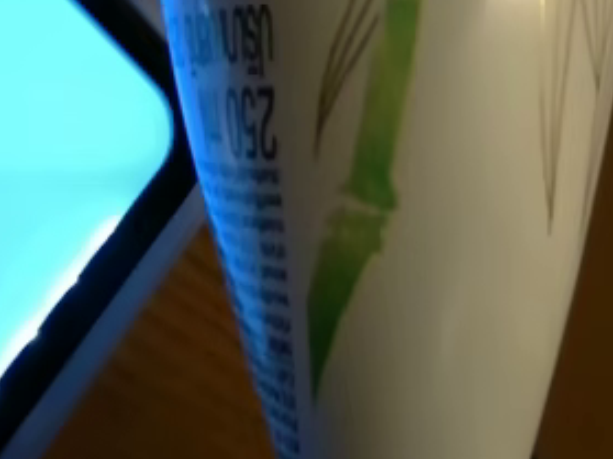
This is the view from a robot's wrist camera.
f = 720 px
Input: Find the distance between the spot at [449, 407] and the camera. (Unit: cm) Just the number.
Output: 6.0
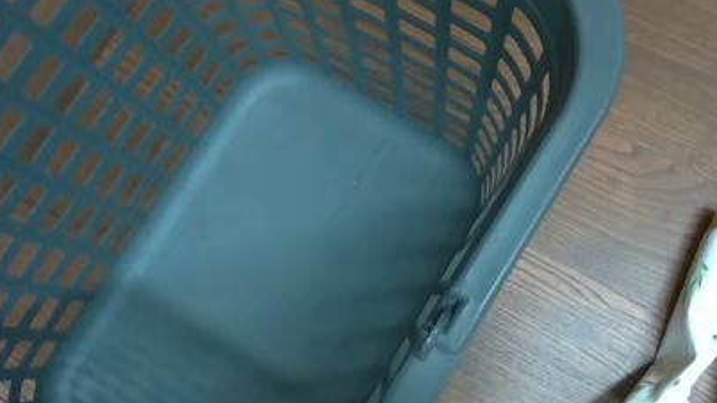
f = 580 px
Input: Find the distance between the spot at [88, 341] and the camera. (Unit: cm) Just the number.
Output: 49.6
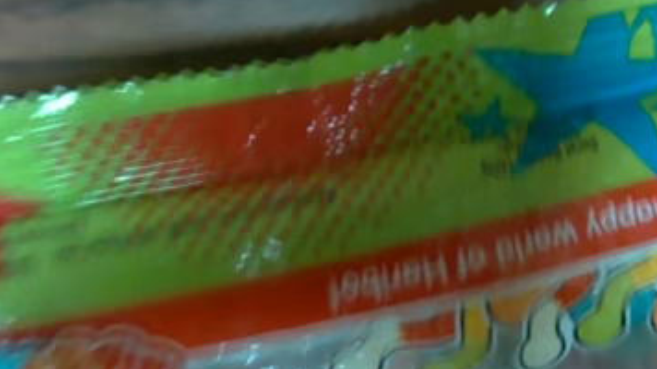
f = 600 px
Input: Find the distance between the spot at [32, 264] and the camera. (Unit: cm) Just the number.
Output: 9.8
